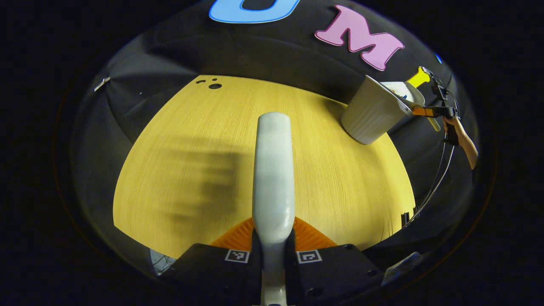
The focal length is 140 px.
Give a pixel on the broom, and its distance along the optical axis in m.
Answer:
(273, 170), 0.117 m

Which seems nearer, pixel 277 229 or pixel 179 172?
pixel 277 229

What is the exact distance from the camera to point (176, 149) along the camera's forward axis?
261 mm

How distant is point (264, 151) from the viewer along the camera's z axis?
0.125m

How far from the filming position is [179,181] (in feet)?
0.741

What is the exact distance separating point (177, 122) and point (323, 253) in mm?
422

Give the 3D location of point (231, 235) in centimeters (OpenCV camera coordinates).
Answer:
(-3.3, 7.5, 9.1)

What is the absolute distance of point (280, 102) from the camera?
45.7 cm

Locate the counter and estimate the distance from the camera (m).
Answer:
(178, 140), 0.276 m

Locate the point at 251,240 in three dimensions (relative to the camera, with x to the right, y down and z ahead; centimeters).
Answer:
(-1.6, 7.7, 8.9)

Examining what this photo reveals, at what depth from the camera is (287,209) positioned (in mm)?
103

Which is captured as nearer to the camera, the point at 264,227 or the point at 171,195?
the point at 264,227

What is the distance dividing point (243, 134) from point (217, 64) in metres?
0.469

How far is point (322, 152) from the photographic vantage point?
1.188 ft

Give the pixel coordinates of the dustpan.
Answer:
(404, 91)

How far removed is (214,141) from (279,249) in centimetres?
28.3

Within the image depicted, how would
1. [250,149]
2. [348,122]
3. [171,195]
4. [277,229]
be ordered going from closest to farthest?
[277,229]
[171,195]
[250,149]
[348,122]

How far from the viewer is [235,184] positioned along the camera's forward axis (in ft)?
0.845

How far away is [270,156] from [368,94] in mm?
455

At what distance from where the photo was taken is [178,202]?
20.3 centimetres
